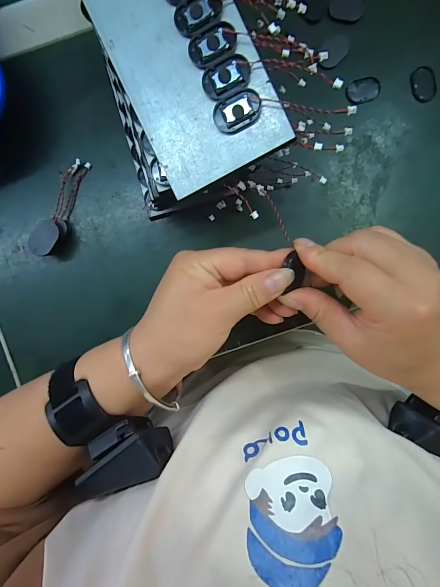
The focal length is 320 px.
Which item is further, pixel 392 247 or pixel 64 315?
pixel 64 315

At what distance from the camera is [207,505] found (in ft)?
0.600

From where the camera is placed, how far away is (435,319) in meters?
0.166

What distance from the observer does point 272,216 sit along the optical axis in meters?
0.278

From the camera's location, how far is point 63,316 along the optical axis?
28.2 centimetres

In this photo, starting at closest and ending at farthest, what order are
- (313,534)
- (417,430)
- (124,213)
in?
(313,534) → (417,430) → (124,213)

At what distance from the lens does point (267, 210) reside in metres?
0.275

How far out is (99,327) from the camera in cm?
28.3

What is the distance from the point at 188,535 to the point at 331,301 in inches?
6.14

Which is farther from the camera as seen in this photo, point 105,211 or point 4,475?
point 105,211

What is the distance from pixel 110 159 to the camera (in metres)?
0.273

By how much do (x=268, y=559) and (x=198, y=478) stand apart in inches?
2.15

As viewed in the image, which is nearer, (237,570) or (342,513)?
(237,570)

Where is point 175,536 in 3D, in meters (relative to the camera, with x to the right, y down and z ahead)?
(-0.024, 0.128, 0.167)

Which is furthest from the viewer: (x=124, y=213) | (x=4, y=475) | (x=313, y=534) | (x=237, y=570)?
(x=124, y=213)

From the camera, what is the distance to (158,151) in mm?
197

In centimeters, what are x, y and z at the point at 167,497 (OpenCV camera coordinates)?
(-3.0, 11.6, 18.1)

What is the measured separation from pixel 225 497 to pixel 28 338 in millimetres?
211

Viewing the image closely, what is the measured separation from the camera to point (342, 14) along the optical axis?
0.267m

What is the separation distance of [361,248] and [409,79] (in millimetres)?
198

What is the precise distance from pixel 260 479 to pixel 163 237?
0.194m

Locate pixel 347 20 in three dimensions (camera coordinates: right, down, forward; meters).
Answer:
(0.109, -0.232, 0.270)

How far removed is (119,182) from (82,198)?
3.5cm
